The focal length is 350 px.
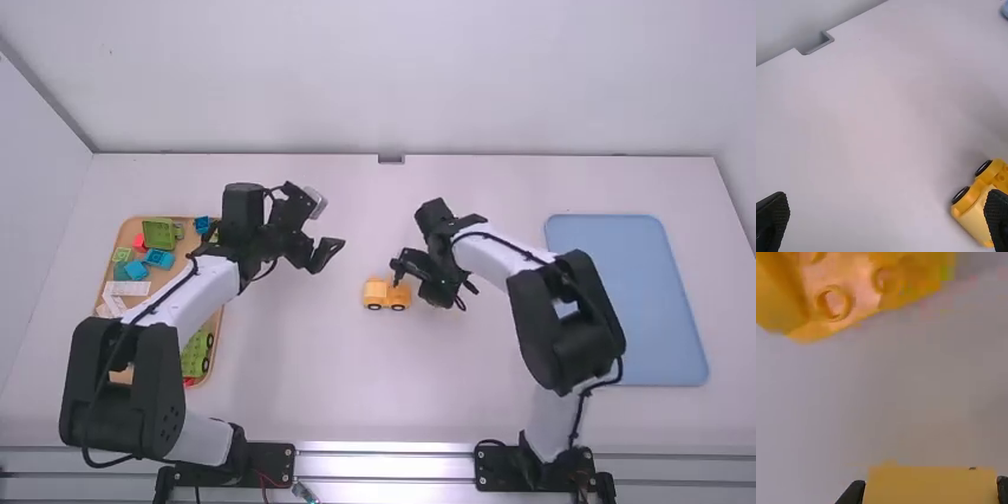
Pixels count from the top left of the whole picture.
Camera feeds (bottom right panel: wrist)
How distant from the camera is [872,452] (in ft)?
0.437

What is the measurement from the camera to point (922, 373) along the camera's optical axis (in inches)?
4.73

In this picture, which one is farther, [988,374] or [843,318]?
[988,374]

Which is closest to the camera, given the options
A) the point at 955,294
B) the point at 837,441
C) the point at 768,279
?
the point at 768,279

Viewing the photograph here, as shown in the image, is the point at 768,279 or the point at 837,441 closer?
the point at 768,279

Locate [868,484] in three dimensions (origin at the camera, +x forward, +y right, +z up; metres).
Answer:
(0.089, -0.003, -0.027)

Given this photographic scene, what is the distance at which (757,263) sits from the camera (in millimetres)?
82

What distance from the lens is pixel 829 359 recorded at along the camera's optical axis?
12.3 cm

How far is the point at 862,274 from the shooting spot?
3.49 inches

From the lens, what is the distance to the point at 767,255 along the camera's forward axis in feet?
0.279

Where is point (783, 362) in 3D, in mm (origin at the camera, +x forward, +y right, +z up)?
(125, -33, 5)

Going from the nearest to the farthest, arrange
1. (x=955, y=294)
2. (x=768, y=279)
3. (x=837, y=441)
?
1. (x=768, y=279)
2. (x=955, y=294)
3. (x=837, y=441)

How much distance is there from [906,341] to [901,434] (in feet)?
0.114

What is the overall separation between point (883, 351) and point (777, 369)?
0.037 metres

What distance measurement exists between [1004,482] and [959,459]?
46mm

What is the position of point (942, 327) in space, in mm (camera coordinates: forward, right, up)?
(114, 20, 17)

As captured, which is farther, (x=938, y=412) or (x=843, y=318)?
(x=938, y=412)

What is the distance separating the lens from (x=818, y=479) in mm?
140

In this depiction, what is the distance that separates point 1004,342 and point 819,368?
2.49 inches

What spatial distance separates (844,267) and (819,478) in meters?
0.085

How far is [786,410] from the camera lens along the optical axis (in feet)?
0.431

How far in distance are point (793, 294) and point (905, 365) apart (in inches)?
1.78

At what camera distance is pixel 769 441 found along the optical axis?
13.7 centimetres
